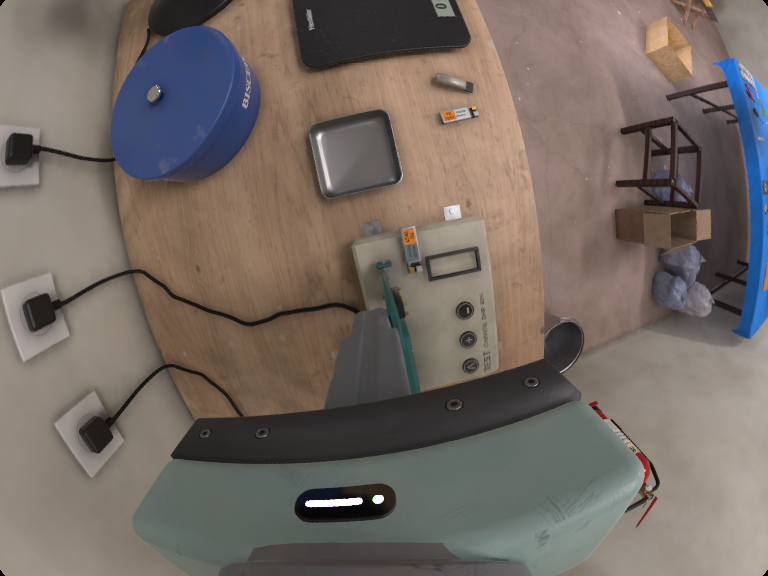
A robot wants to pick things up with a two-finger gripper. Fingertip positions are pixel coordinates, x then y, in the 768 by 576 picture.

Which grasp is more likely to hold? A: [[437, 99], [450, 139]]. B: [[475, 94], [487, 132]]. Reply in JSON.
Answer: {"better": "A", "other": "misses"}

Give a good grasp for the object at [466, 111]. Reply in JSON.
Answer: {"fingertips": [[451, 102], [464, 129]]}

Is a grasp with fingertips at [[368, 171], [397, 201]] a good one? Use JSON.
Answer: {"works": true}

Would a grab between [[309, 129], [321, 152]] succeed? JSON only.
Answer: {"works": false, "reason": "finger_hits_object"}

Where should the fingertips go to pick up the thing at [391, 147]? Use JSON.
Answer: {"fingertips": [[380, 149], [404, 145]]}

